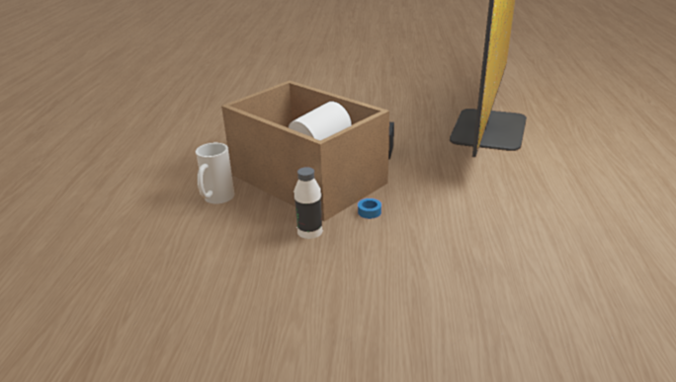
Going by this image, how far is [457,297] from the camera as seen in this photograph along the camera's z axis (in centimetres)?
89.9

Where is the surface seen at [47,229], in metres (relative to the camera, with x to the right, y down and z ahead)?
(-0.589, 0.078, 1.105)

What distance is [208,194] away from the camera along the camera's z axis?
1143 millimetres

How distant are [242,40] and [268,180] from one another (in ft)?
4.095

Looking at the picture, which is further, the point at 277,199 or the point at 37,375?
the point at 277,199

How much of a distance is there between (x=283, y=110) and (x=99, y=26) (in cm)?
169.5

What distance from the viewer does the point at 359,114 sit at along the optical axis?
3.892 feet

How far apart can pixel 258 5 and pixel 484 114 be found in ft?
6.329

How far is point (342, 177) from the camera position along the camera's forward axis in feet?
3.596

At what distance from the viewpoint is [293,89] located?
51.33 inches

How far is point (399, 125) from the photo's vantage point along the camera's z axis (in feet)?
4.875

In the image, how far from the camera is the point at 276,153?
44.20 inches

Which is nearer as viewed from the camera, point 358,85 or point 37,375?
point 37,375

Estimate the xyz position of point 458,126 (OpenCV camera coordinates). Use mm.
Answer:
(308, -165, 1444)

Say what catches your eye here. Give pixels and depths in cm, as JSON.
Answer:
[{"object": "monitor", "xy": [500, 122], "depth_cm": 145.6}, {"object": "bottle", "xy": [307, 204], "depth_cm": 101.3}, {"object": "mug", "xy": [214, 173], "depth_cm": 113.5}]

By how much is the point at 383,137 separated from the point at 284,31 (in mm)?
1374

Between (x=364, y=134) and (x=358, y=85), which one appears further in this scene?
(x=358, y=85)

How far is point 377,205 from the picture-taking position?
1123mm
